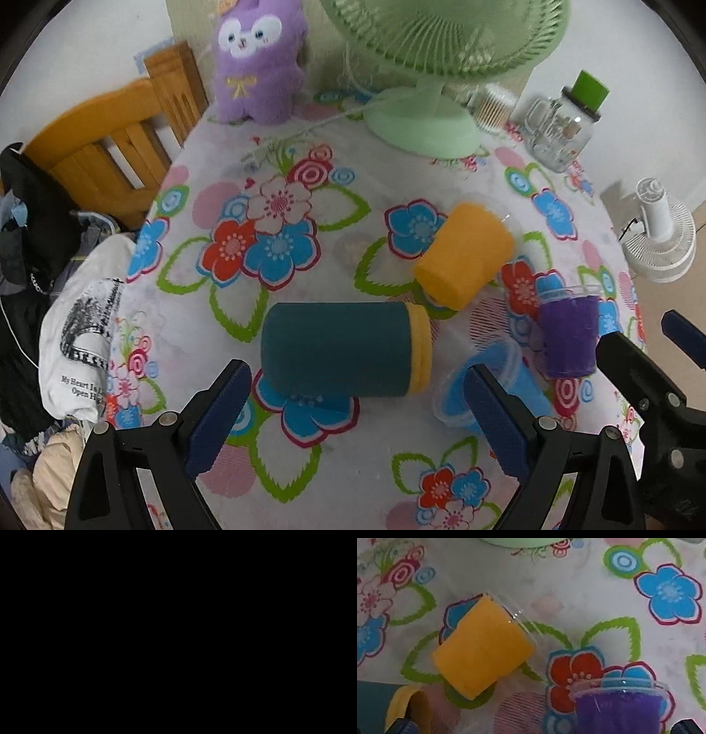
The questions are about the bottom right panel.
The camera sees the orange cup @ (482, 648) at a depth of 236 millimeters.
For the orange cup @ (482, 648), the width is 73 millimeters.
